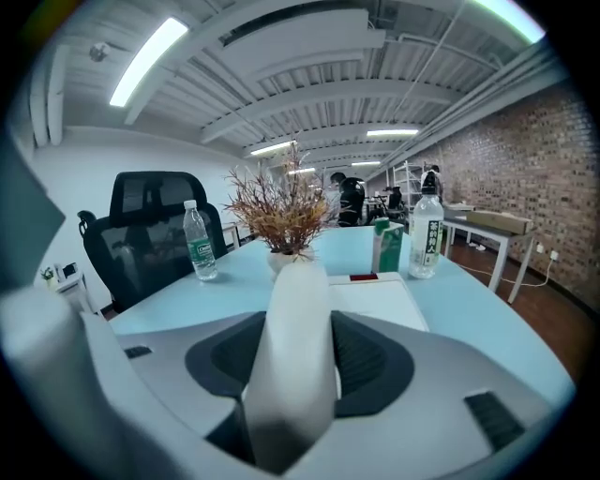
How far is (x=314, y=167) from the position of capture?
4.332 meters

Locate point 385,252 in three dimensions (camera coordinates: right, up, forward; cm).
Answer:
(16.8, -2.8, 25.6)

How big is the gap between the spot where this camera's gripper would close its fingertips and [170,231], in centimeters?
52.8

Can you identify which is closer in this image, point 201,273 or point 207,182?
point 201,273

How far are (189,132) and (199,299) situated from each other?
3471 mm

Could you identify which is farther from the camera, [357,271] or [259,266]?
[259,266]

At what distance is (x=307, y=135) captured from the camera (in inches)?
126.30

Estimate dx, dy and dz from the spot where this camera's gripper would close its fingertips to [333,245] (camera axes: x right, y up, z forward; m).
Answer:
(0.142, 0.026, 0.474)

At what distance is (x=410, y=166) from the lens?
3314mm

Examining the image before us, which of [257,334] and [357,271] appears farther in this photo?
[357,271]

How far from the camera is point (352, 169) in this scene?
14.965 ft

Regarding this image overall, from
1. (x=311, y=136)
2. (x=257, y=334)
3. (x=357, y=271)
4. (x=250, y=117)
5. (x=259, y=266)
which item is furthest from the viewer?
(x=311, y=136)

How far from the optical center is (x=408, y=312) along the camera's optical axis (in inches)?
4.99

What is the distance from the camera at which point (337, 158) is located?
448.8cm

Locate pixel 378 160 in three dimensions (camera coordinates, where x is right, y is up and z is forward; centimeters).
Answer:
(276.8, 279.1, 433.1)

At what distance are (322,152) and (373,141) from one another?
5.728 feet

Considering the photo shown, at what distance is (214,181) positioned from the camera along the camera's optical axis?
2.730 m

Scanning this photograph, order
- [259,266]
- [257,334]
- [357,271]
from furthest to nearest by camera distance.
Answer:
[259,266], [357,271], [257,334]

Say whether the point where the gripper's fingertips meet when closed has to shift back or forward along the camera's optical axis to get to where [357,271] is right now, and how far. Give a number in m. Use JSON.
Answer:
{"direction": "forward", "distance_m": 0.238}

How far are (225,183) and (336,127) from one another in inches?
122.15

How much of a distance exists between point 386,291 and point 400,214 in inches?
149.59

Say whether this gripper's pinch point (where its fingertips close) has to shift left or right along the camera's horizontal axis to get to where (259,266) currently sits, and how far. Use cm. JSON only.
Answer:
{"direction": "left", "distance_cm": 12.4}

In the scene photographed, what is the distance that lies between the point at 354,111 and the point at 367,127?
2.368 feet

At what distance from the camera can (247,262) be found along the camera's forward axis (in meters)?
0.473

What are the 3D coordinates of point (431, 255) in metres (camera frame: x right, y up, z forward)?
(0.276, -0.035, 0.235)

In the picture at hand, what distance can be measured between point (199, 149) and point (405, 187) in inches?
214.82

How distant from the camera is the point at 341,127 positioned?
298.5 cm
